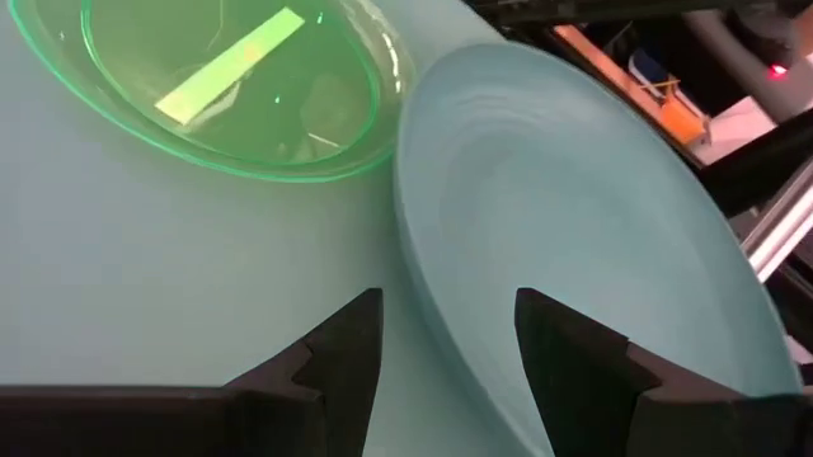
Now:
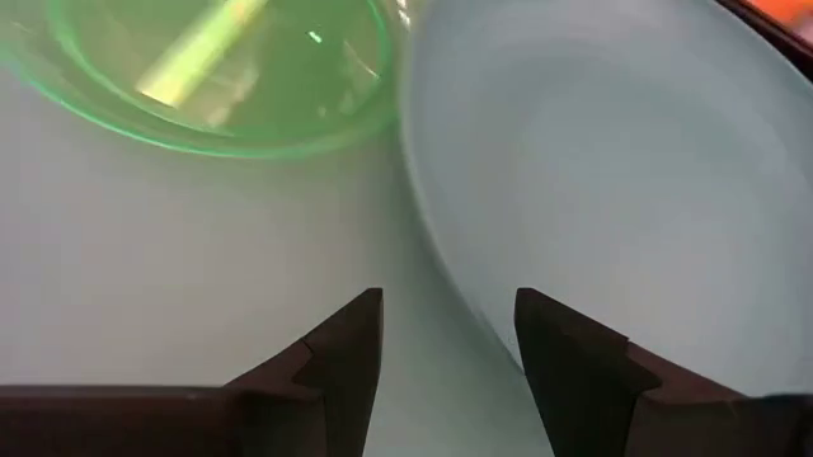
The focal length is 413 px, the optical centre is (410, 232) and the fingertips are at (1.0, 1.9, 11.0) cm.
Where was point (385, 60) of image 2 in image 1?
[374, 115]
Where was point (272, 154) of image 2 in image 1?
[272, 178]
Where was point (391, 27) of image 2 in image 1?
[385, 92]
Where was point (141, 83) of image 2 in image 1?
[155, 97]
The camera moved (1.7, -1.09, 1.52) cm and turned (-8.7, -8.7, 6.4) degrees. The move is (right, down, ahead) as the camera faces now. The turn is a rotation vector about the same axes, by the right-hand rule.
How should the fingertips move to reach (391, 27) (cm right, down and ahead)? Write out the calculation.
In image 1: (385, 92)
Lens distortion: small
With the camera's turn undone = (385, 92) rotated by (8.7, 8.7, -6.4) degrees = (428, 18)
Parallax in x = 428 - 391 = 37 px
Pixels from centre = 428 - 410 = 18 px
Depth = (focal length * move right - pixels from centre * move ahead) / parallax = (413 * 1.7 - 18 * 1.52) / 37 = (702.1 - 27.36) / 37 = 674.74 / 37 = 18.2 cm
Right of the camera = (x - centre x) * depth / focal length = (391 - 410) * 18.2 / 413 = -0.8 cm
Down from the camera = (y - centre y) * depth / focal length = (27 - 232) * 18.2 / 413 = -9.0 cm
Offset = (right, down, depth) - fingertips = (-0.8, -9.0, 18.2) - (1.0, 1.9, 11.0) = (-1.8, -10.9, 7.2) cm
Between the fingers? no
